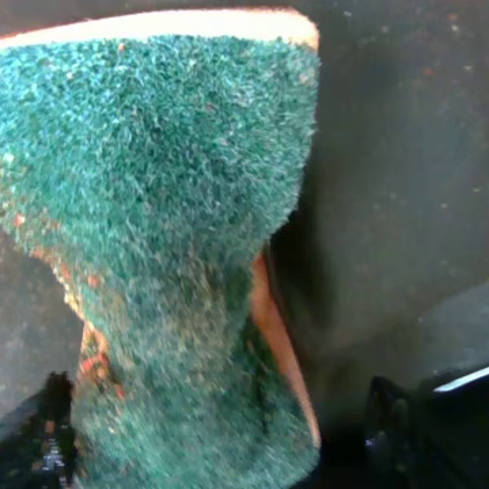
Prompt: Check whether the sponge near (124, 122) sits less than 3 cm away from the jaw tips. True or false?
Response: false

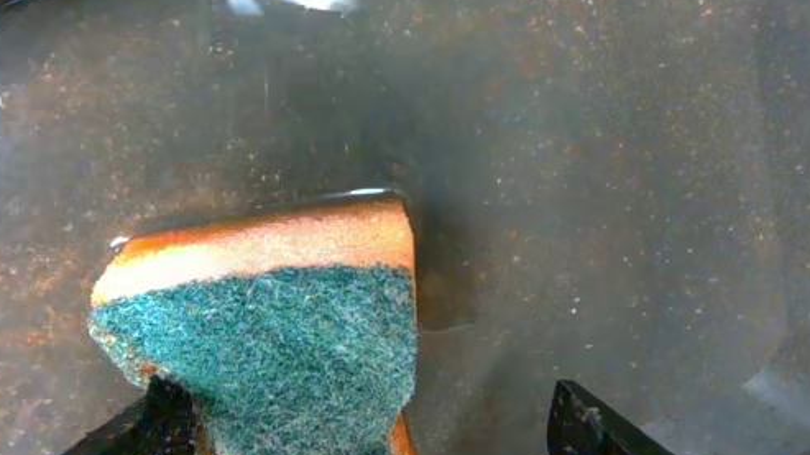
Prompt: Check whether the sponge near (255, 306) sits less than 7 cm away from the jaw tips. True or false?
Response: true

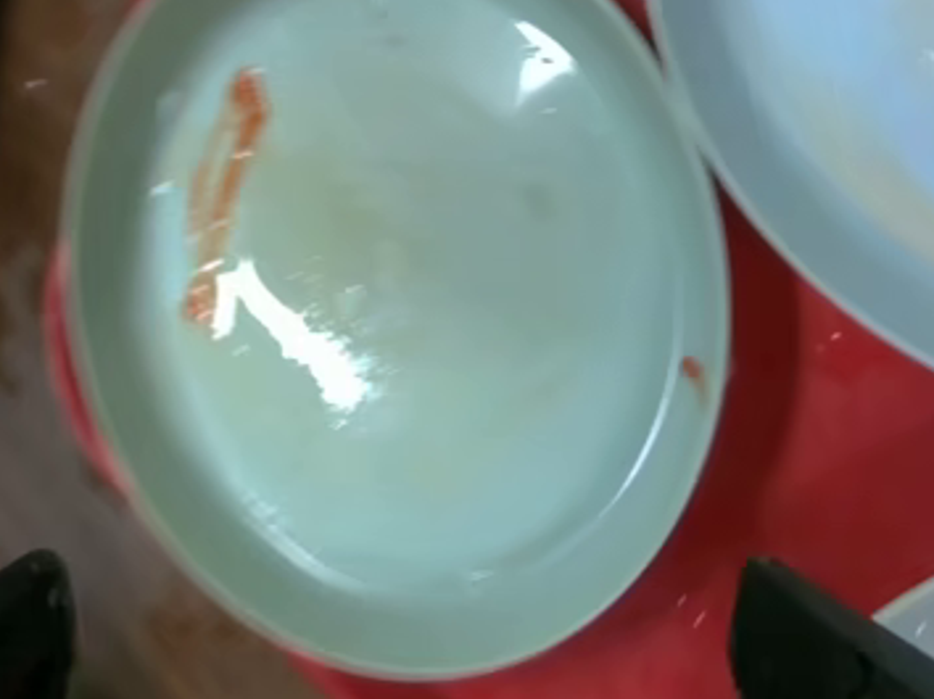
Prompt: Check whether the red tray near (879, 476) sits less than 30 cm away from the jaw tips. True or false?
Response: true

